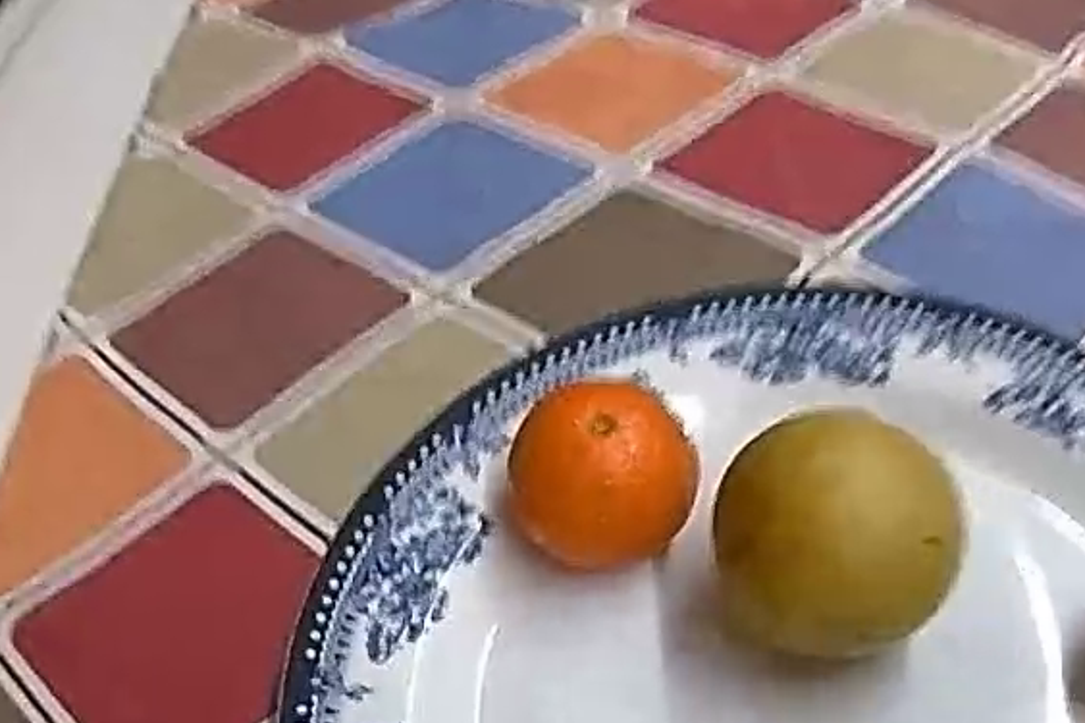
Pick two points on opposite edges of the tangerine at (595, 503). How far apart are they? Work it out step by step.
Real span ≈ 4.1 cm
Endpoints: (581, 574), (620, 379)
Span in pixels = √((620 - 581)² + (574 - 379)²) = 199 px
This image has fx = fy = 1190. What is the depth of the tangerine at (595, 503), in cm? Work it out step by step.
Depth = focal length · real span / span in pixels = 1190 · 4.1 / 199 = 24.5 cm
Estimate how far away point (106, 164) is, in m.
0.389
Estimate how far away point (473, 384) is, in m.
0.277
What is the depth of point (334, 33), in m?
0.435
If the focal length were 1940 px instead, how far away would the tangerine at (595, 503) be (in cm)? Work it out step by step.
Depth = focal length · real span / span in pixels = 1940 · 4.1 / 199 = 40.0 cm
